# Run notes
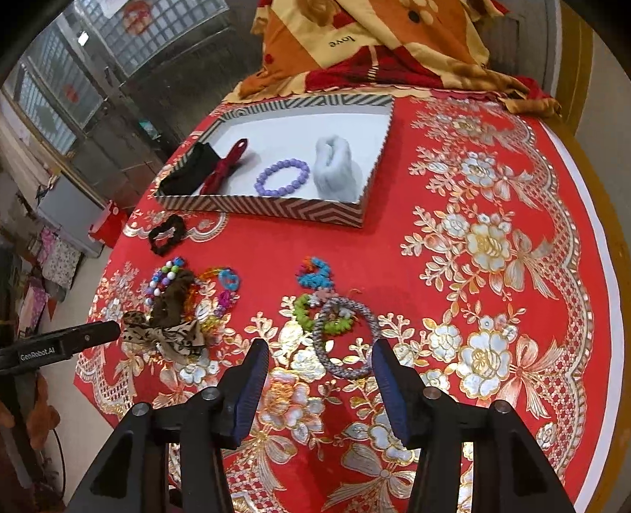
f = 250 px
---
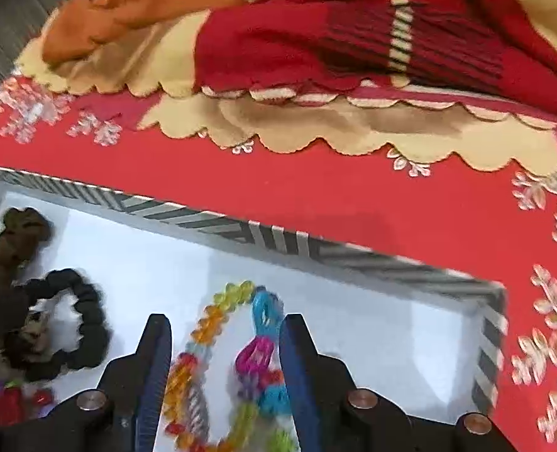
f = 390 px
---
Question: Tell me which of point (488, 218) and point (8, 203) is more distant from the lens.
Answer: Point (8, 203)

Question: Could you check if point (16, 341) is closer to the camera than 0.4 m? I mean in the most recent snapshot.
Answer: Yes

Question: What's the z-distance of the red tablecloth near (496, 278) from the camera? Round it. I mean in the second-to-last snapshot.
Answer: 0.17 m

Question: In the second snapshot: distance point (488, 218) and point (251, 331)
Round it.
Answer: 0.13 m

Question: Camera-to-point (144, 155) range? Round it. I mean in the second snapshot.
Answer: 0.24 m

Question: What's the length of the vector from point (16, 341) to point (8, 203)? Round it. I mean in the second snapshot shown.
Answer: 0.13 m

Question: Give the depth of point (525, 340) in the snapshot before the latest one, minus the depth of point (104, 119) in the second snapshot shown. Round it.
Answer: -0.12 m

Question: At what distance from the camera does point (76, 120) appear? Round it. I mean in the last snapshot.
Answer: 0.28 m

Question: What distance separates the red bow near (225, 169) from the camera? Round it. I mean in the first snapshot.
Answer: 0.32 m

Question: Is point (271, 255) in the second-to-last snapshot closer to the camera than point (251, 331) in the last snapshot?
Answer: No

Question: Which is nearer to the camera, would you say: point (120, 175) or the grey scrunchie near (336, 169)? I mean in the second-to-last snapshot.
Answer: The grey scrunchie near (336, 169)

